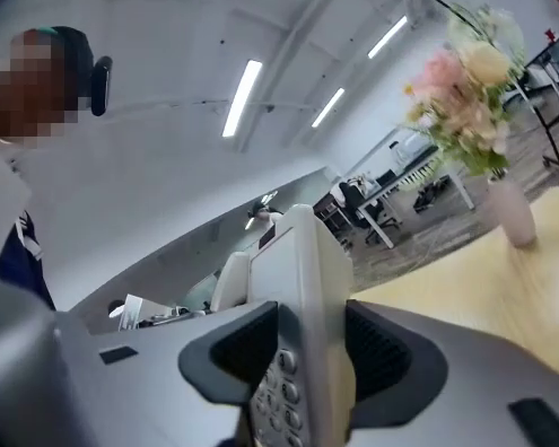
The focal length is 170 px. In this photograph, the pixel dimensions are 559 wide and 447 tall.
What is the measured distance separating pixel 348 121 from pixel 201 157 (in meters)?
4.501

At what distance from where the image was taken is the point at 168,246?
2846mm

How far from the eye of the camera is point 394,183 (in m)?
1.599

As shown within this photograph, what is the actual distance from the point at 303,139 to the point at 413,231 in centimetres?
518.1

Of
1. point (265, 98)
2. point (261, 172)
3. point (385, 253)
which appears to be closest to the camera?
point (385, 253)

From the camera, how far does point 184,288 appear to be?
6183 millimetres

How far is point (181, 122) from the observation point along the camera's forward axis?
2675 mm

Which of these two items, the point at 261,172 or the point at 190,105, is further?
the point at 261,172

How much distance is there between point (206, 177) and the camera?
3591 millimetres

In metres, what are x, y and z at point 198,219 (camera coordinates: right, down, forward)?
(-1.535, -0.069, 3.158)

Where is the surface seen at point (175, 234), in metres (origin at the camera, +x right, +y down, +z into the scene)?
(-1.843, 0.193, 2.885)

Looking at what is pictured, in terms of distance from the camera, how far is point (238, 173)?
13.152ft

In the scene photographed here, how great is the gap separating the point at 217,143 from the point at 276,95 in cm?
172.4

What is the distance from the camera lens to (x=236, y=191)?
3.775 metres

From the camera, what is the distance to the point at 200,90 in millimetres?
2359

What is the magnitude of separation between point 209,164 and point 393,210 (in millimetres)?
3914

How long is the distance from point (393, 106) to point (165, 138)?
18.734ft

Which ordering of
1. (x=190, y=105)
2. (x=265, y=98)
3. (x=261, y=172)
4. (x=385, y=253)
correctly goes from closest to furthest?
(x=385, y=253) < (x=190, y=105) < (x=265, y=98) < (x=261, y=172)

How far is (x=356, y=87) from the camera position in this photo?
3.906m

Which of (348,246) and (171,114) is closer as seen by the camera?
(171,114)

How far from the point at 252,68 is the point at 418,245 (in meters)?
2.930

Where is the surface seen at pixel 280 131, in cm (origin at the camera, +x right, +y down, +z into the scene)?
(-3.3, -271.4, 469.4)

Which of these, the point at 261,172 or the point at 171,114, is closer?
the point at 171,114
